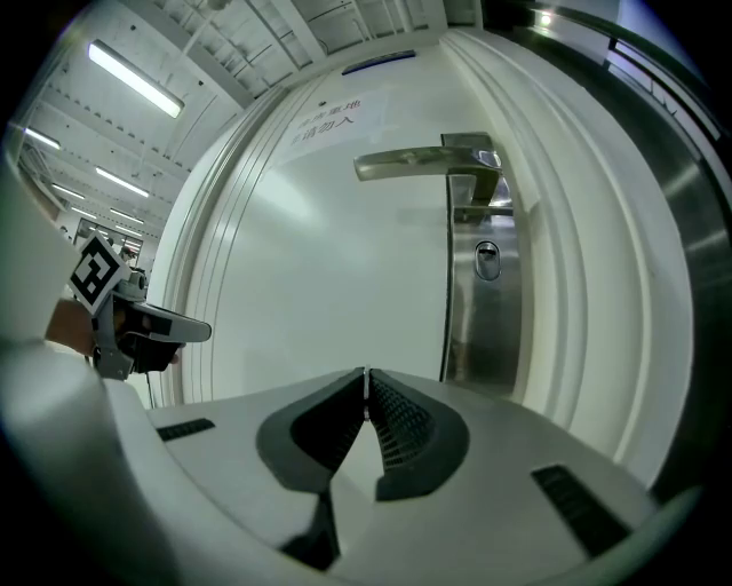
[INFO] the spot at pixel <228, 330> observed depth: 285 mm
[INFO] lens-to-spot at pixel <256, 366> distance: 237 mm
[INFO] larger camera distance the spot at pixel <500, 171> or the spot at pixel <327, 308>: The spot at pixel <327, 308>
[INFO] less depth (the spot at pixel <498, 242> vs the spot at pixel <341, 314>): The spot at pixel <498, 242>
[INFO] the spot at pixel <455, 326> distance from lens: 149 mm
